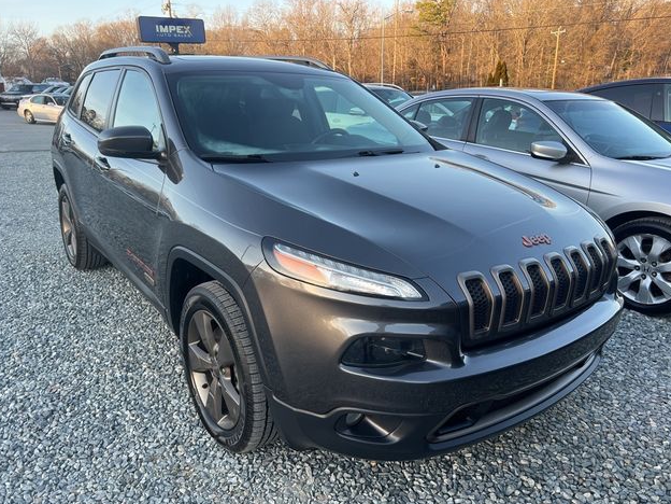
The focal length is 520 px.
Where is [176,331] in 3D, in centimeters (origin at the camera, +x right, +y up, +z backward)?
(-82, -41, -268)

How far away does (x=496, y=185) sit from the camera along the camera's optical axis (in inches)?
101

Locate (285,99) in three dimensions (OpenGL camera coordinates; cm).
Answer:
(-30, 92, -314)

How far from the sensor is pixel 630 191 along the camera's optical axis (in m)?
3.85

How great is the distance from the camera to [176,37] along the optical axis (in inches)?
1255

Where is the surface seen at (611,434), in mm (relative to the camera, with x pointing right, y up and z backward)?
(1331, -880, -2512)

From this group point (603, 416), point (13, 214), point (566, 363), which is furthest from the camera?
point (13, 214)

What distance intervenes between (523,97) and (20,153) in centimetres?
1299

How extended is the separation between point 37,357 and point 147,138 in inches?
65.6

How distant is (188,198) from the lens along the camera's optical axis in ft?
7.74

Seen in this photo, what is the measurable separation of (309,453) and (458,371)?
3.15 ft

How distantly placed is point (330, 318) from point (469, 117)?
3.90 metres

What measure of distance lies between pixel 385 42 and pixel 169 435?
6503 centimetres

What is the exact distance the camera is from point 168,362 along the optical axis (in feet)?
10.3

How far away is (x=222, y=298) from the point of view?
2.11m

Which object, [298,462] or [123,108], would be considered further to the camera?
[123,108]

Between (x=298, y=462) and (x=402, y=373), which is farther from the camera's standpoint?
(x=298, y=462)

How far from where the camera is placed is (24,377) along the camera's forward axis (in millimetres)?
2982

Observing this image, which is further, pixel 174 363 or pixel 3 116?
pixel 3 116

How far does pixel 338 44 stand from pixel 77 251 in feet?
202

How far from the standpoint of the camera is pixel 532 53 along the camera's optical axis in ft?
172

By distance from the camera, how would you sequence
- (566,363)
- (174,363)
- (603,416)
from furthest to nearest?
1. (174,363)
2. (603,416)
3. (566,363)

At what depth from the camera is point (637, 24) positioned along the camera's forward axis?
1883 inches
